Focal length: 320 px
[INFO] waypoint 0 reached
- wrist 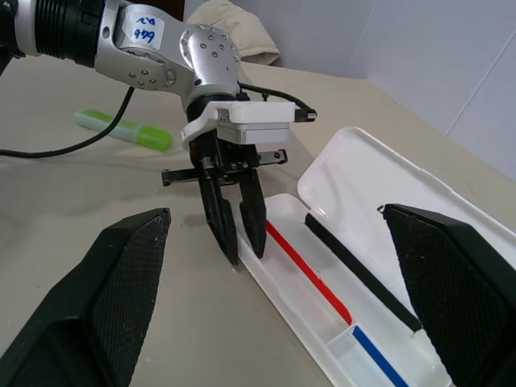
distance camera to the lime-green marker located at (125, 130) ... 36.8 centimetres
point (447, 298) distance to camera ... 7.1 centimetres
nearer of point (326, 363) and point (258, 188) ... point (326, 363)
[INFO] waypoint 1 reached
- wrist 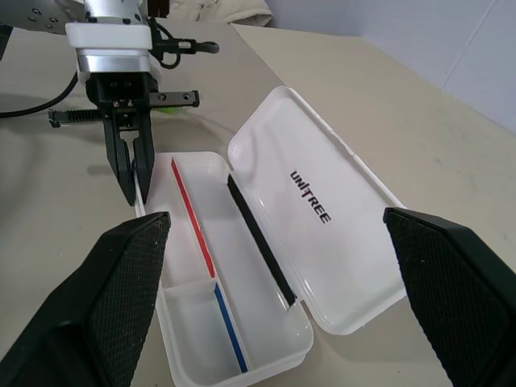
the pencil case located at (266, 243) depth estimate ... 25.4 centimetres
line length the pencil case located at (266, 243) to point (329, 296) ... 6.7 centimetres
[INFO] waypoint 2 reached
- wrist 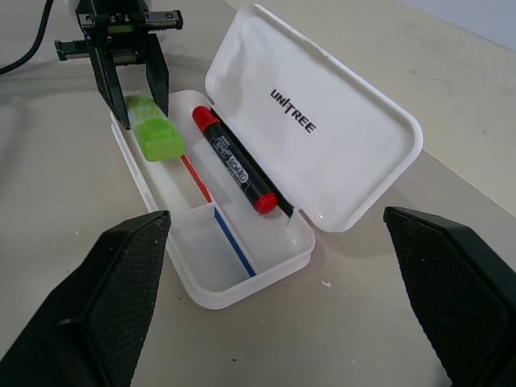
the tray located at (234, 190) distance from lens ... 25.4 centimetres
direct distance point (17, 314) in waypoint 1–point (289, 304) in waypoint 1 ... 17.3 centimetres
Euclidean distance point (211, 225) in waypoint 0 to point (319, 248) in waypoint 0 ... 10.7 centimetres
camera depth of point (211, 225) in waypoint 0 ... 26.2 centimetres
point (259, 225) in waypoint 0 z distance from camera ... 27.2 centimetres
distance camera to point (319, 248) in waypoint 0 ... 30.0 centimetres
